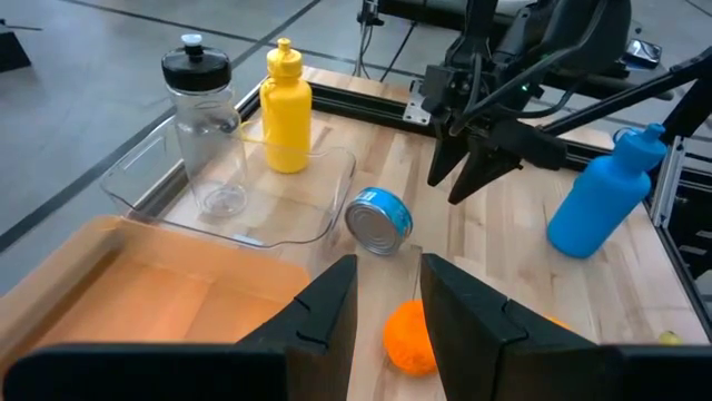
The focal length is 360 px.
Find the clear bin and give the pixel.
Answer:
(279, 195)

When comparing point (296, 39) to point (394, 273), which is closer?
point (394, 273)

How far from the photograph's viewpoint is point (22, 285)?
1.091ft

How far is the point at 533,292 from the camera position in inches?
18.27

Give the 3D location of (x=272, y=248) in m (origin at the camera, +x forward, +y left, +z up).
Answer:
(0.470, 0.113, -0.059)

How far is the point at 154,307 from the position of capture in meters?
0.39

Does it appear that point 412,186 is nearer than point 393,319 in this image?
No

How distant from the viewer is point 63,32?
2781mm

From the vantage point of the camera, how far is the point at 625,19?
0.28m

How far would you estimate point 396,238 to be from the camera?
444 millimetres

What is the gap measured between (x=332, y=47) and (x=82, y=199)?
7.401ft

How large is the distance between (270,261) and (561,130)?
54.9 centimetres

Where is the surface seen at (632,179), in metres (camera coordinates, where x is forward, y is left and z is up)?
(0.426, -0.327, 0.028)

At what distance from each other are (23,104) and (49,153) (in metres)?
0.57

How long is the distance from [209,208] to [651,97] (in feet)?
2.25

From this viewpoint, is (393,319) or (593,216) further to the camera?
(593,216)

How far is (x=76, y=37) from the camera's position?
8.996ft

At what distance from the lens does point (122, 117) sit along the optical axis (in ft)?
6.87
